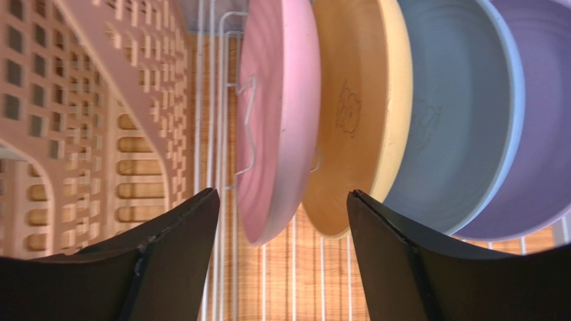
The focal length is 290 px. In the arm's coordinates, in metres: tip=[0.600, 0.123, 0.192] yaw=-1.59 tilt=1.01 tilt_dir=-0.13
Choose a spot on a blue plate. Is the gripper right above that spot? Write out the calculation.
Blue plate: at (469, 107)
Going straight down, the gripper lands at: (280, 192)
Error right in the image ≈ 0.116 m
Error up in the image ≈ 0.050 m
Image right, in the arm's axes = (cos(yaw), sin(yaw)) = (cos(-1.59), sin(-1.59)) = (-0.019, -1.000)
Image up, in the arm's axes = (-sin(yaw), cos(yaw)) = (1.000, -0.019)
Move = error right * image right + error up * image up = 0.116 * (-0.019, -1.000) + 0.050 * (1.000, -0.019) = (0.048, -0.117) m
Target = tip + move = (0.600, 0.123) + (0.048, -0.117) = (0.648, 0.006) m
Distance to move = sqrt(0.048^2 + (-0.117)^2) = 0.126 m
Lined up (within 0.02 m)? 0.126 >= 0.02, so no
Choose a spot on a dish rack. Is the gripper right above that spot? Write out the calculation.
Dish rack: at (119, 87)
Going straight down, the gripper lands at: (280, 192)
Error right in the image ≈ -0.076 m
Error up in the image ≈ 0.049 m
Image right, in the arm's axes = (cos(yaw), sin(yaw)) = (cos(-1.59), sin(-1.59)) = (-0.019, -1.000)
Image up, in the arm's axes = (-sin(yaw), cos(yaw)) = (1.000, -0.019)
Move = error right * image right + error up * image up = -0.076 * (-0.019, -1.000) + 0.049 * (1.000, -0.019) = (0.050, 0.075) m
Target = tip + move = (0.600, 0.123) + (0.050, 0.075) = (0.650, 0.198) m
Distance to move = sqrt(0.050^2 + 0.075^2) = 0.090 m
Lined up (within 0.02 m)? 0.090 >= 0.02, so no
